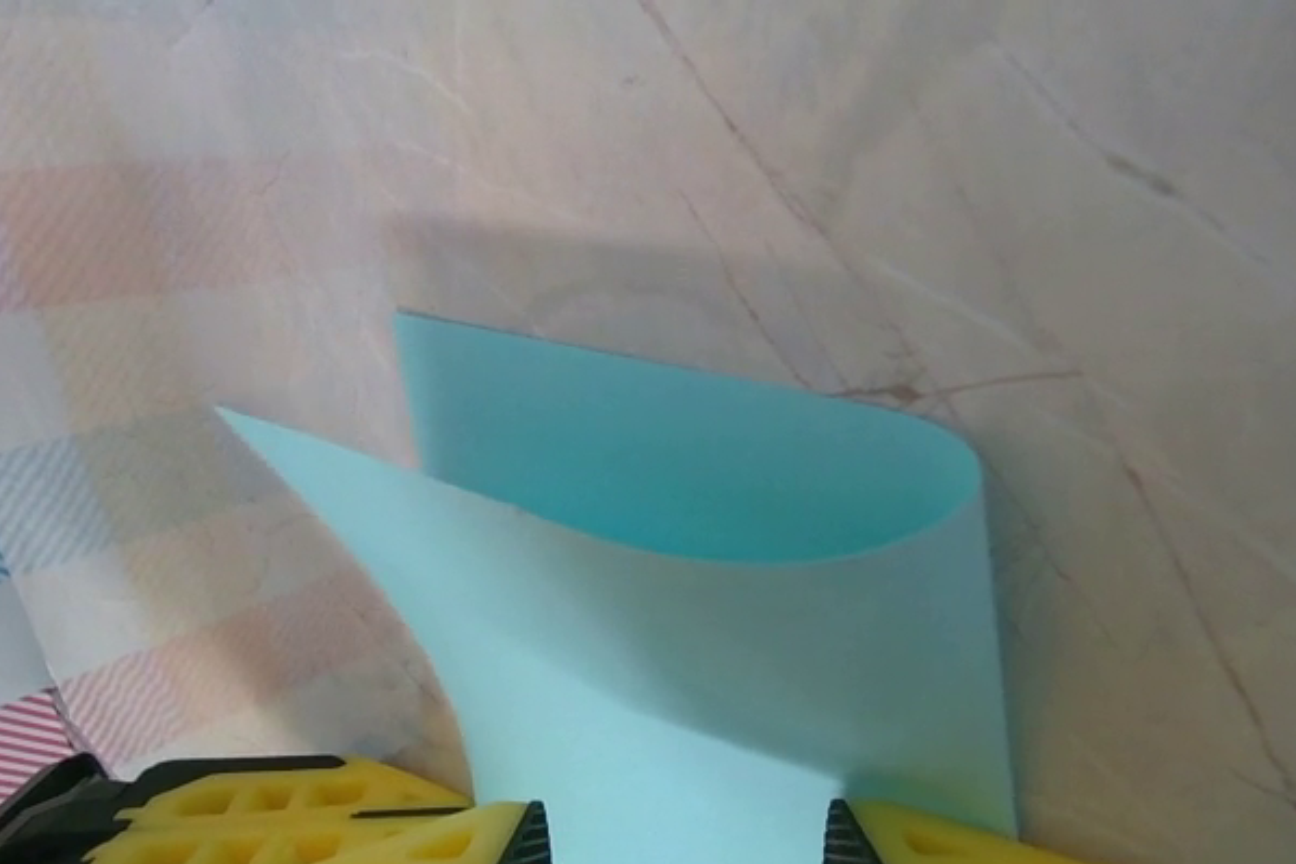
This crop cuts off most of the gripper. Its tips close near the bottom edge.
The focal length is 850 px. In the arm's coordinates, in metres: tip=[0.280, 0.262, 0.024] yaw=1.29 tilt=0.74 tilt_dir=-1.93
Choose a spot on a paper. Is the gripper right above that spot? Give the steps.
Paper: pixel (694, 596)
Spot straight below the gripper: (759, 783)
Gap right in the image ~ -0.009 m
Gap up in the image ~ 0.023 m
Image right, in the arm's axes = (cos(yaw), sin(yaw)) = (cos(1.29), sin(1.29)) = (0.277, 0.961)
Image up, in the arm's axes = (-sin(yaw), cos(yaw)) = (-0.961, 0.277)
Move = gap right * image right + gap up * image up = -0.009 * (0.277, 0.961) + 0.023 * (-0.961, 0.277) = (-0.025, -0.002) m
New position = tip + move = (0.280, 0.262) + (-0.025, -0.002) = (0.255, 0.260) m
Length of the move = sqrt((-0.025)**2 + (-0.002)**2) = 0.025 m
Lined up (within 0.02 m)? 0.025 >= 0.02, so no
